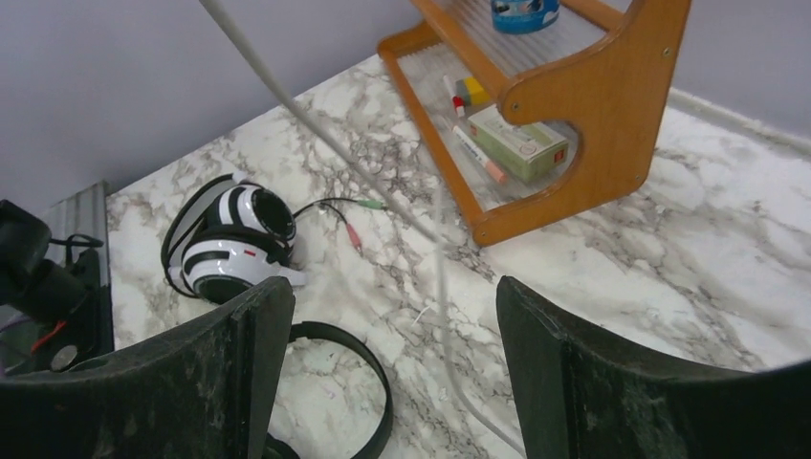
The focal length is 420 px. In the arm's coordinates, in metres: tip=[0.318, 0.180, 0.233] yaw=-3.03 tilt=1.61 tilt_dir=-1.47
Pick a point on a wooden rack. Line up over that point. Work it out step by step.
Wooden rack: pixel (592, 85)
Going straight down, the gripper lands at: (468, 454)
Gap right in the image: about 0.140 m
Gap up in the image: about 0.219 m
Image right, in the arm's axes = (cos(yaw), sin(yaw)) = (cos(-3.03), sin(-3.03)) = (-0.994, -0.111)
Image up, in the arm's axes = (-sin(yaw), cos(yaw)) = (0.111, -0.994)
Move = gap right * image right + gap up * image up = 0.140 * (-0.994, -0.111) + 0.219 * (0.111, -0.994) = (-0.115, -0.233) m
Target = tip + move = (0.318, 0.180) + (-0.115, -0.233) = (0.203, -0.053) m
Distance to move = sqrt((-0.115)^2 + (-0.233)^2) = 0.260 m
Lined up before moving (within 0.02 m)? 0.260 >= 0.02, so no
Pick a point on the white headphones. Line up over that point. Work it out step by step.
White headphones: pixel (227, 249)
Going straight down, the gripper lands at: (468, 454)
Gap right in the image: about -0.200 m
Gap up in the image: about 0.166 m
Image right, in the arm's axes = (cos(yaw), sin(yaw)) = (cos(-3.03), sin(-3.03)) = (-0.994, -0.111)
Image up, in the arm's axes = (-sin(yaw), cos(yaw)) = (0.111, -0.994)
Move = gap right * image right + gap up * image up = -0.200 * (-0.994, -0.111) + 0.166 * (0.111, -0.994) = (0.217, -0.143) m
Target = tip + move = (0.318, 0.180) + (0.217, -0.143) = (0.535, 0.037) m
Distance to move = sqrt(0.217^2 + (-0.143)^2) = 0.260 m
Lined up before moving (within 0.02 m)? 0.260 >= 0.02, so no
